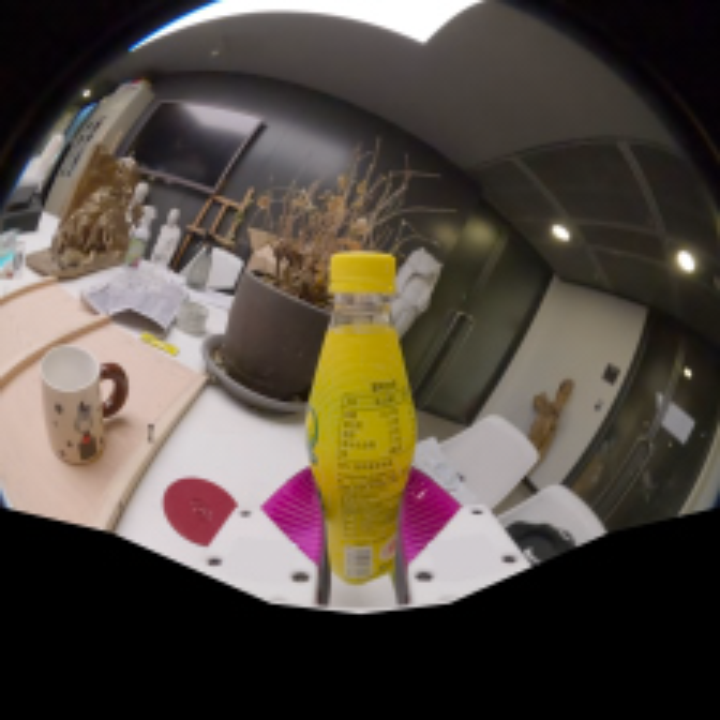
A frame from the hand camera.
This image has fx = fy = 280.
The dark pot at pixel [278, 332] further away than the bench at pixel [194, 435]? Yep
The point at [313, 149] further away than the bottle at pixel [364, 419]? Yep
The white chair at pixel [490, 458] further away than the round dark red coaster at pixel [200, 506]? Yep
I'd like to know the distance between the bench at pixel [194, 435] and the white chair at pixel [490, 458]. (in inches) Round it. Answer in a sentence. The bench at pixel [194, 435] and the white chair at pixel [490, 458] sit about 44 in from each other.
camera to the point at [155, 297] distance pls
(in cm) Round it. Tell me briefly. The point at [155, 297] is at a depth of 60 cm.
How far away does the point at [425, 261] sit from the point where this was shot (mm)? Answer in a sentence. The z-distance from the camera to the point at [425, 261] is 2188 mm.
